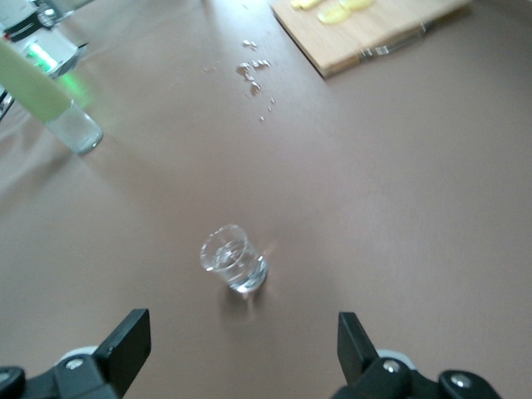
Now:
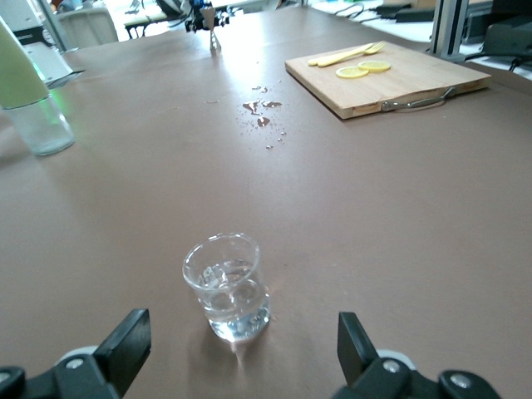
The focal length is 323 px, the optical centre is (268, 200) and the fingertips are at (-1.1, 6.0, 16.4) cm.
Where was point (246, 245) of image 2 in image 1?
[239, 232]
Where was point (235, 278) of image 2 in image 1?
[237, 253]
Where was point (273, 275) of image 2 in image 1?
[268, 240]
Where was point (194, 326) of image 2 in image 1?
[219, 284]
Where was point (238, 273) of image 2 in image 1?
[239, 248]
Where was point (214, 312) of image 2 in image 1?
[227, 278]
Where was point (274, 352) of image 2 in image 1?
[272, 296]
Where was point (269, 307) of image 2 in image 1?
[266, 265]
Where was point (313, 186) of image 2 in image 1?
[298, 157]
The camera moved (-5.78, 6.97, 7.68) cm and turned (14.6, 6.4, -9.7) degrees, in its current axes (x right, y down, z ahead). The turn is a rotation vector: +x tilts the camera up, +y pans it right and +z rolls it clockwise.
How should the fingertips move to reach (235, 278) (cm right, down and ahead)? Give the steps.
Match in image 1: (237, 253)
Lens distortion: small
Corrected for the turn = (237, 253) rotated by (-14.6, -6.4, 9.7) degrees = (179, 335)
Disparity in y = 335 - 278 = 57 px
Pixels from centre = 335 - 200 = 135 px
Depth = (focal length * move down - pixels from centre * move ahead) / disparity = (323 * 6.97 - 135 * 7.68) / 57 = (2251.31 - 1036.8) / 57 = 1214.51 / 57 = 21.3 cm
Right of the camera = (x - centre x) * depth / focal length = (235 - 268) * 21.3 / 323 = -2.2 cm
Down from the camera = (y - centre y) * depth / focal length = (278 - 200) * 21.3 / 323 = 5.1 cm
From the fingertips = (right, down, depth) - fingertips = (-2.2, 5.1, 21.3) - (-1.1, 6.0, 16.4) = (-1.1, -0.9, 4.9) cm
Between the fingers? no
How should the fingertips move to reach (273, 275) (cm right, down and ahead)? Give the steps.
Match in image 1: (268, 240)
Lens distortion: small
Corrected for the turn = (268, 240) rotated by (-14.6, -6.4, 9.7) degrees = (216, 325)
Disparity in x = 216 - 273 = -57 px
Pixels from centre = 216 - 268 = -52 px
Depth = (focal length * move right - pixels from centre * move ahead) / disparity = (323 * (-5.78) - (-52) * 7.68) / (-57) = (-1866.94 - (-399.36)) / (-57) = -1467.58 / (-57) = 25.7 cm
Right of the camera = (x - centre x) * depth / focal length = (273 - 268) * 25.7 / 323 = 0.4 cm
Down from the camera = (y - centre y) * depth / focal length = (275 - 200) * 25.7 / 323 = 6.0 cm
From the fingertips = (right, down, depth) - fingertips = (0.4, 6.0, 25.7) - (-1.1, 6.0, 16.4) = (1.5, 0.0, 9.3) cm
Between the fingers? no
